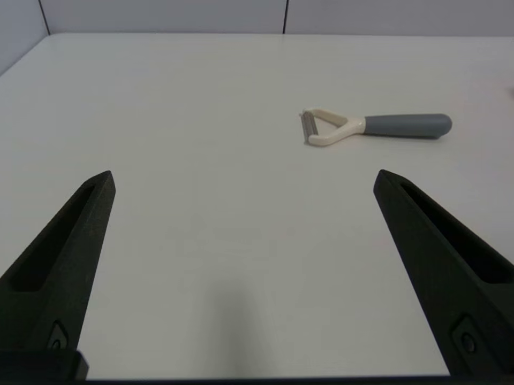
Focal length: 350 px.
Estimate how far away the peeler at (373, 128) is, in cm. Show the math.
True size ≈ 13.9 cm
Opposite edges: (302, 126), (446, 132)
Size in pixels = √((446 - 302)² + (132 - 126)²) = 144 px
Distance = focal length × true size / size in pixels = 350 × 13.9 / 144 = 33.8 cm
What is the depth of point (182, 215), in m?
0.269
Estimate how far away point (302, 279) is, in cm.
22.6
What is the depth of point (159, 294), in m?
0.218
